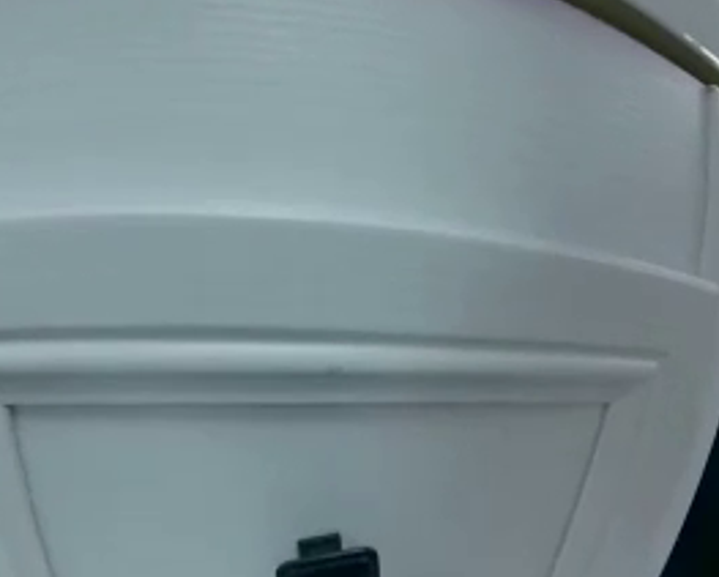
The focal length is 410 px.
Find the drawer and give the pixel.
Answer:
(310,430)

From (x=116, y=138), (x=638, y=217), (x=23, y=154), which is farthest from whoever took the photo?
(x=638, y=217)

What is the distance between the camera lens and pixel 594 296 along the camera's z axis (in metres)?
0.14

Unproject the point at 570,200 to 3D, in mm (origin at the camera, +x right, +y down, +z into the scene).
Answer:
(67, -30, 130)

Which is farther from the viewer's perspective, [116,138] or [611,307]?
[611,307]

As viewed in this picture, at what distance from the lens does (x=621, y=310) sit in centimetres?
14.0

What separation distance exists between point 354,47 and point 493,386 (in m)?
0.11

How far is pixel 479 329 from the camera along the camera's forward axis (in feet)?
0.40

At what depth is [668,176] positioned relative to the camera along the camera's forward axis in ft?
0.47

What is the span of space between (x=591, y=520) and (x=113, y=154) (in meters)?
0.22

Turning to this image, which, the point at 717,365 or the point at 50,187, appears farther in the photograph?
the point at 717,365

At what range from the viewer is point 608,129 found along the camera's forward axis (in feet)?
0.44

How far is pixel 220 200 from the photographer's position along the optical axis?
0.371 feet

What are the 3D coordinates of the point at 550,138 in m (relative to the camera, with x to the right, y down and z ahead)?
(0.060, -0.049, 0.128)

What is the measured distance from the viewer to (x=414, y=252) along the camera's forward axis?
11.0 centimetres

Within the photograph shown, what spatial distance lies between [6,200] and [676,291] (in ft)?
0.77

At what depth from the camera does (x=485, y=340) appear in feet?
0.42

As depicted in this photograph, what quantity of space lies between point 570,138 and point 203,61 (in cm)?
10.9
